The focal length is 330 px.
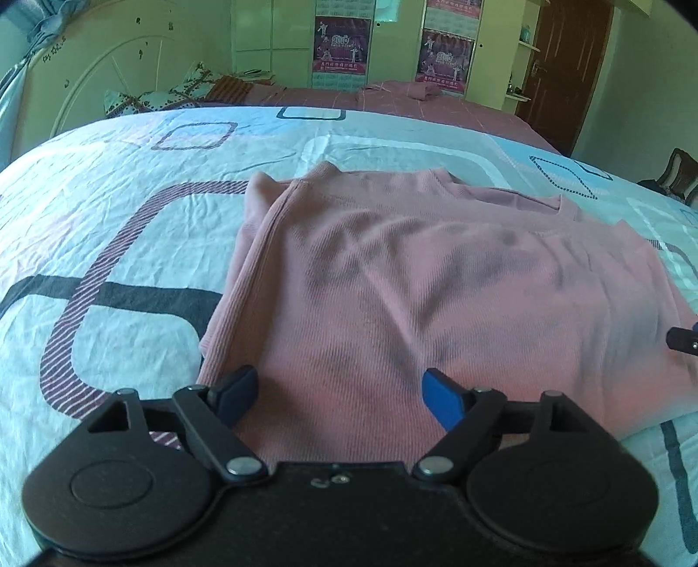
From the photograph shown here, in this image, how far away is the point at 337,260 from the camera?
21.6 centimetres

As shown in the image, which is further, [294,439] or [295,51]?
[295,51]

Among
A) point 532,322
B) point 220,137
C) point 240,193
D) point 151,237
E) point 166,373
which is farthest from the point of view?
point 220,137

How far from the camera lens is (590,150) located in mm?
2400

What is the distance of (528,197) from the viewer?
322 millimetres

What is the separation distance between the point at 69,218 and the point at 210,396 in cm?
31.1

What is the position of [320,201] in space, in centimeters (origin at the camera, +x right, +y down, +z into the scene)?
(-1.6, -7.7, 25.7)

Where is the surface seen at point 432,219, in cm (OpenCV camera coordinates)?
(7.9, -6.6, 26.6)

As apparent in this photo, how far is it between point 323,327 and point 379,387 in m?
0.048

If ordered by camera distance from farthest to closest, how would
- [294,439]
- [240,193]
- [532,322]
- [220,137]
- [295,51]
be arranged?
[295,51] > [220,137] > [240,193] > [532,322] > [294,439]

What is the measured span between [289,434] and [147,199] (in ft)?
0.900

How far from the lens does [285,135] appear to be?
394mm

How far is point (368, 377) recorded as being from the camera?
166 mm

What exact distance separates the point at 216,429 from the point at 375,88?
184.3 centimetres

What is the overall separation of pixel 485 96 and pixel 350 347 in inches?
105.83

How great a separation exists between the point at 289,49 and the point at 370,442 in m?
2.561

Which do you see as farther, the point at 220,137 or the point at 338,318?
the point at 220,137

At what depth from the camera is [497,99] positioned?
2.017m

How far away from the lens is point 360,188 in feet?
0.963

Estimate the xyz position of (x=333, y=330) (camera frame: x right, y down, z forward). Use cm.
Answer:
(-0.4, 2.0, 18.5)

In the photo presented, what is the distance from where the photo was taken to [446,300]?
7.91 inches

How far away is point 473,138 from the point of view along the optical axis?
18.08 inches

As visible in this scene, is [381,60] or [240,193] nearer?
[240,193]
